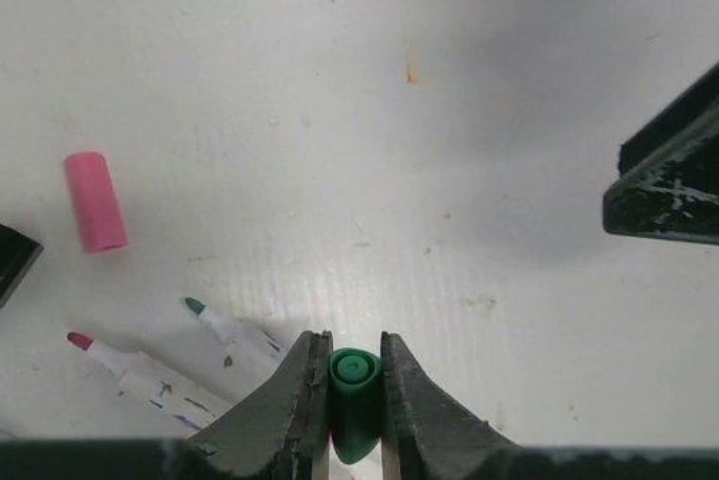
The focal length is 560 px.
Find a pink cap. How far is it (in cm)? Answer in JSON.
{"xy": [96, 205], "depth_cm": 17.3}
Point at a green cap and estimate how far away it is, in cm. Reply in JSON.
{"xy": [355, 369], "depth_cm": 12.1}
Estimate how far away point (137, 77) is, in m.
0.186
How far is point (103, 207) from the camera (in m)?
0.174
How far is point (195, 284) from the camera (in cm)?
18.9
